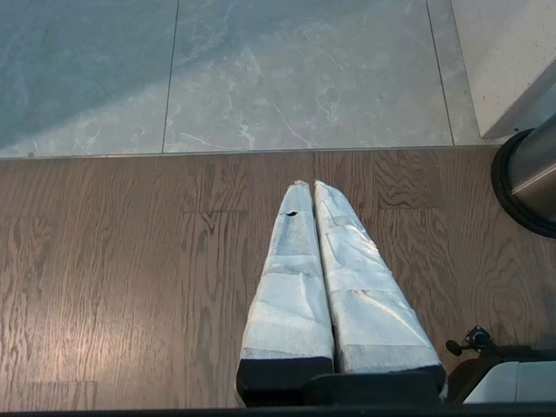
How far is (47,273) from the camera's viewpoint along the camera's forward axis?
0.72 metres

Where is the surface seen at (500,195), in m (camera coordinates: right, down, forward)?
(0.436, -0.026, 0.738)

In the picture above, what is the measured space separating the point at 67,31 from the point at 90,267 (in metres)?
0.61

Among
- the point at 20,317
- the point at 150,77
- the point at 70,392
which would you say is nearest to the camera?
the point at 70,392

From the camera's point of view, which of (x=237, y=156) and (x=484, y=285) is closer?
(x=484, y=285)

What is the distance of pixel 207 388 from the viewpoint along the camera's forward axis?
2.120 ft

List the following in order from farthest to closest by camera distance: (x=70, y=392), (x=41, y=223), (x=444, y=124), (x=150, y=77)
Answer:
(x=150, y=77), (x=444, y=124), (x=41, y=223), (x=70, y=392)

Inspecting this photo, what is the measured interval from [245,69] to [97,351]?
663mm

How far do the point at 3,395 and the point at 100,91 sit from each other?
638 millimetres

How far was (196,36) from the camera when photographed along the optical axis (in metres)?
0.91

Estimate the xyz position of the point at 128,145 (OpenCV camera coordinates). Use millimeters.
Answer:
(-323, -136, 808)

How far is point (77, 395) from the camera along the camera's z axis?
648mm

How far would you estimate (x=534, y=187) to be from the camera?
0.67 meters

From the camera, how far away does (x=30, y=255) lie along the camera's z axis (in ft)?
2.40

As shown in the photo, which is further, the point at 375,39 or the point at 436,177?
the point at 375,39

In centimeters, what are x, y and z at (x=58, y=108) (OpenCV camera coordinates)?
(-49.7, -22.5, 84.4)

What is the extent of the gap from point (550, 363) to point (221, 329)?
1.602ft

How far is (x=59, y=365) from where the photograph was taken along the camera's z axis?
664mm

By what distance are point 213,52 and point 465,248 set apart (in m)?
0.70

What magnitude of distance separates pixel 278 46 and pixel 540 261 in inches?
28.35

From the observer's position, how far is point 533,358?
0.42m

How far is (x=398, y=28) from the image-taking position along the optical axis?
0.90 m

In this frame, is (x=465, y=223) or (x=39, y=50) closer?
(x=465, y=223)
